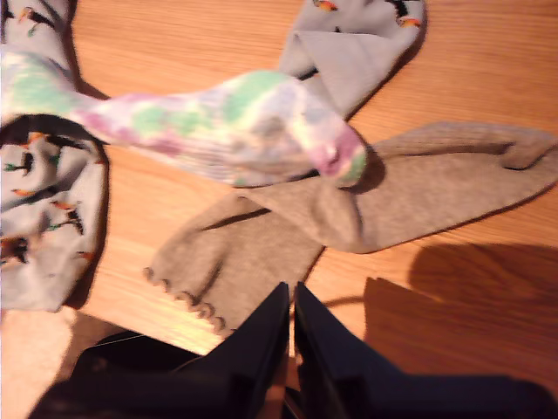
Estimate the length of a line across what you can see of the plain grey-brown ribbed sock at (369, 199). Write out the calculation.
Actual size ≈ 21.0 cm
Edges: (168, 289), (530, 129)
Size in the image = √((530 − 168)² + (289 − 129)²) = 396 px
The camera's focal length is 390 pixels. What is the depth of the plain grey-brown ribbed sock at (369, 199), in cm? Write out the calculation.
Depth = focal length × actual size / size in the image = 390 × 21.0 / 396 = 20.7 cm
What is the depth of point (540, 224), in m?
0.223
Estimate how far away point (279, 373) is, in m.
0.104
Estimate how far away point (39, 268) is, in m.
0.229
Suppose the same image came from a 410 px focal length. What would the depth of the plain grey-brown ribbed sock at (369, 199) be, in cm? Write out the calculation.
Depth = focal length × actual size / size in the image = 410 × 21.0 / 396 = 21.7 cm
